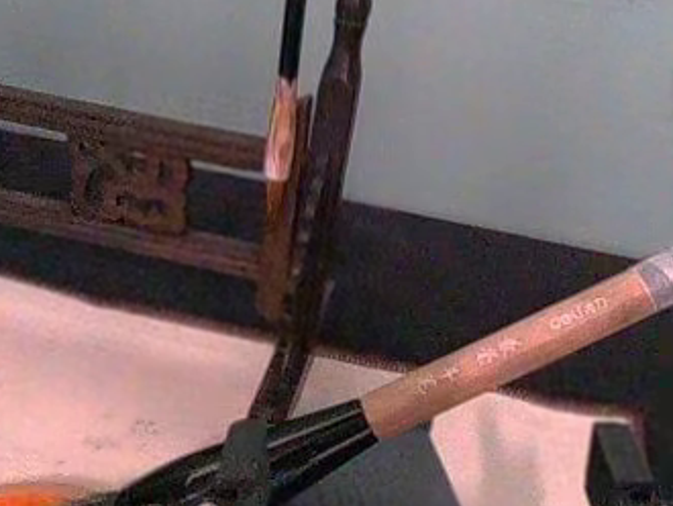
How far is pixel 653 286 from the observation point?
0.20 meters

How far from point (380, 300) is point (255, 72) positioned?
0.16 m

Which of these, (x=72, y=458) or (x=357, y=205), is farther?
(x=357, y=205)

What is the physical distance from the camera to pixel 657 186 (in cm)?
45.6

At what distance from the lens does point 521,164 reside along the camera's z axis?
467 millimetres

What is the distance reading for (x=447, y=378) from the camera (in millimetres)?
213

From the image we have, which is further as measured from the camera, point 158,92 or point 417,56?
point 158,92

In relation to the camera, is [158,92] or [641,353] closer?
[641,353]

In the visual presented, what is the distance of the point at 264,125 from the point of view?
48.9cm

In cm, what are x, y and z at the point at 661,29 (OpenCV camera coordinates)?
(17.5, -12.0, 41.2)

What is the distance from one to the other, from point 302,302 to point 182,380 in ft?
0.23

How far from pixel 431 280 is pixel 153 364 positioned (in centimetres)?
15.3

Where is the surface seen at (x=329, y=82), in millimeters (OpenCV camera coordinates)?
(-2, -59, 276)

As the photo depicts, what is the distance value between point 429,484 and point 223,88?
0.31 metres

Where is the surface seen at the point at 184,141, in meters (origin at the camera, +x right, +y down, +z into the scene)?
(-0.056, -0.042, 0.303)

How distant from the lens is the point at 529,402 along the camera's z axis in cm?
35.0

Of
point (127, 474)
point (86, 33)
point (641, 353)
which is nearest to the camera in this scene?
point (127, 474)

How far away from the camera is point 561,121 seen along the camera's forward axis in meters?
0.45

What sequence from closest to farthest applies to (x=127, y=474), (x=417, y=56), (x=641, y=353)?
1. (x=127, y=474)
2. (x=641, y=353)
3. (x=417, y=56)

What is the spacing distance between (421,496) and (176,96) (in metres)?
0.33

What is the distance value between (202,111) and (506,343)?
327mm

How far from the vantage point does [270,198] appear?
11.54 inches

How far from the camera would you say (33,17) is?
485mm
